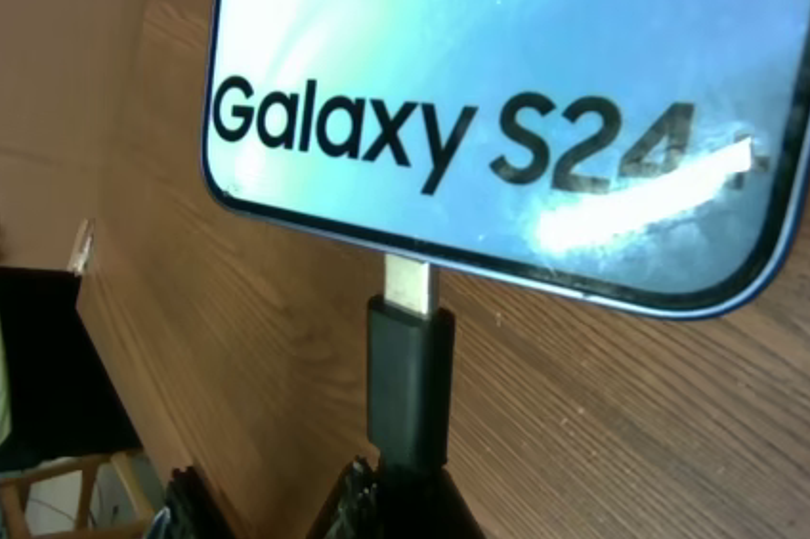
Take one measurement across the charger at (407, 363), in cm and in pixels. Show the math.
True size ≈ 1.2 cm
Opposite edges: (367, 363), (451, 363)
Size in pixels = 451 − 367 = 84 px
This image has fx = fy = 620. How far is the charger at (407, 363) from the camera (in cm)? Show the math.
Distance from the camera = focal length × true size ÷ size in pixels = 620 × 1.2 ÷ 84 = 8.9 cm
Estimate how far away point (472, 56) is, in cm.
6.3
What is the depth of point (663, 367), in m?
0.266
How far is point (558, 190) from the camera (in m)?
0.059
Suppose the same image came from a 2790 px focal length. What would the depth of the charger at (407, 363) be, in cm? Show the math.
Distance from the camera = focal length × true size ÷ size in pixels = 2790 × 1.2 ÷ 84 = 39.9 cm
